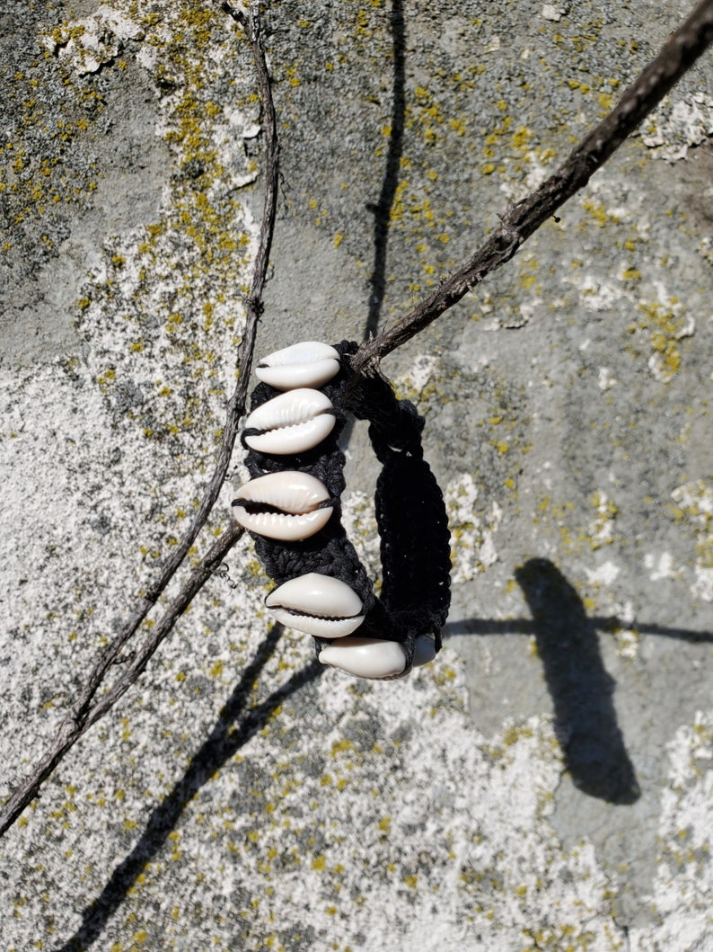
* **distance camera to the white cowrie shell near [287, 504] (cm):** 22.9
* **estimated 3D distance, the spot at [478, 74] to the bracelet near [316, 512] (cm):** 16.2
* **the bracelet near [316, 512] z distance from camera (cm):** 22.8
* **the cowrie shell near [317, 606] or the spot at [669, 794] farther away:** spot at [669, 794]
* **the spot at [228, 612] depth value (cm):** 31.0
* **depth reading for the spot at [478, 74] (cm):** 33.0
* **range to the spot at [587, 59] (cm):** 33.2
